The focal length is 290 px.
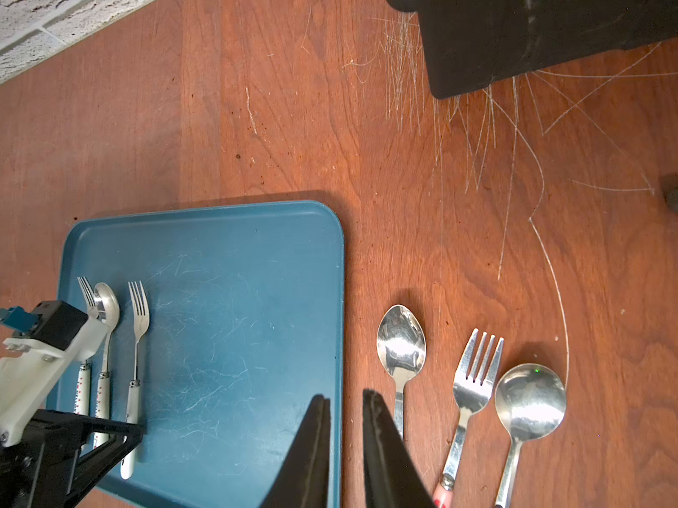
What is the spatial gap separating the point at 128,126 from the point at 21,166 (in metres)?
0.24

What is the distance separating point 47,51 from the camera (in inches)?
17.55

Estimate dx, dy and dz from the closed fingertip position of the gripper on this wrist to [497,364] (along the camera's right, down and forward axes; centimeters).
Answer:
(9.8, 1.8, 8.6)

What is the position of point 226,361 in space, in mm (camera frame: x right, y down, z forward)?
(-102, 92, 268)

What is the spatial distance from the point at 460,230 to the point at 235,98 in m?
0.26

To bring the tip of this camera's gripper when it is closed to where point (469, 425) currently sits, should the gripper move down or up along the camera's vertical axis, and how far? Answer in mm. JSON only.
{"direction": "down", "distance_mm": 58}

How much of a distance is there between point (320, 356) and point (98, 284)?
27.3cm

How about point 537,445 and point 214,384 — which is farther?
point 214,384

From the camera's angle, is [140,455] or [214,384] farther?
[140,455]

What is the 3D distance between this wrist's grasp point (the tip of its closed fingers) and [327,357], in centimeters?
13.7

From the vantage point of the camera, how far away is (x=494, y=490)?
180 millimetres

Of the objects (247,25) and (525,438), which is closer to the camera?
(525,438)

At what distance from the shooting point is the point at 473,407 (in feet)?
0.61

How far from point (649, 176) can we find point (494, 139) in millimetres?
90

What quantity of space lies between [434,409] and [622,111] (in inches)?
8.58

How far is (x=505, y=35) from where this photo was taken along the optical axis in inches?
6.10

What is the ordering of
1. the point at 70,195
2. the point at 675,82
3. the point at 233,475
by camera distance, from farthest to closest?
the point at 70,195 > the point at 233,475 > the point at 675,82

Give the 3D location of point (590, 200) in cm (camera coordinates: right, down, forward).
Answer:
(15.9, -3.2, 17.2)

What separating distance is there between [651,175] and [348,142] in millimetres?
201

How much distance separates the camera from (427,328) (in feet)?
0.67

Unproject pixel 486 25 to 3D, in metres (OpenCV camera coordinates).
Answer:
(0.079, -0.114, 0.147)

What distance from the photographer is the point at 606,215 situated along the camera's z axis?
16.8 centimetres

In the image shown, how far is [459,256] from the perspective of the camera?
0.20 meters

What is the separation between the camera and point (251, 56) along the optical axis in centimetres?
29.7

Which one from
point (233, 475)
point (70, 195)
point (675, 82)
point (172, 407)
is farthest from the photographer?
point (70, 195)

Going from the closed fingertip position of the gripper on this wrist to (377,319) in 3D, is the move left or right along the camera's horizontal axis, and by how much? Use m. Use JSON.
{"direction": "right", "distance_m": 0.025}

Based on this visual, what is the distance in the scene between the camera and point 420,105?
22.1 cm
